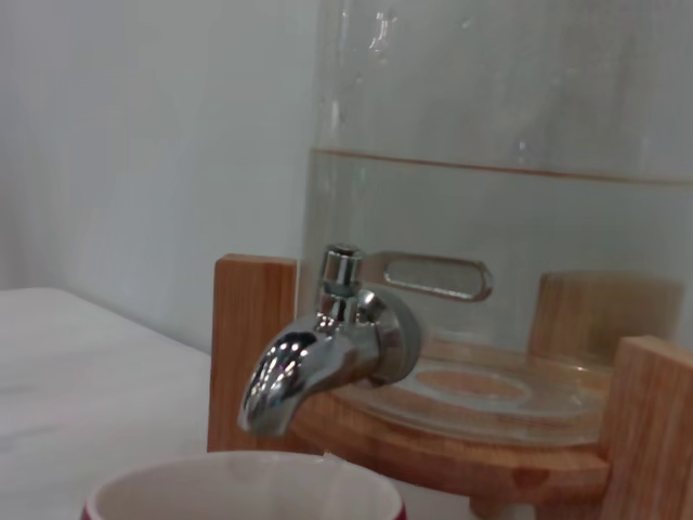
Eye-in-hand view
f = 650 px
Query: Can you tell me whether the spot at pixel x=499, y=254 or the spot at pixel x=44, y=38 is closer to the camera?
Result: spot at pixel x=499, y=254
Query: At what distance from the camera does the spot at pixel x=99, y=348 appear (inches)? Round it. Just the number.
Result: 23
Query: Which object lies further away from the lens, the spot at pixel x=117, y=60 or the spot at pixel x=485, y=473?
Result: spot at pixel x=117, y=60
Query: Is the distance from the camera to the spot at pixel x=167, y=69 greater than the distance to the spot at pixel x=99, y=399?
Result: yes
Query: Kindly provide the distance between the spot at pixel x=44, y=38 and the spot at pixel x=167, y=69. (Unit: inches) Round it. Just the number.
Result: 9
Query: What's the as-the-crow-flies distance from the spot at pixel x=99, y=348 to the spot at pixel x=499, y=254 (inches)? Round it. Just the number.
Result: 18
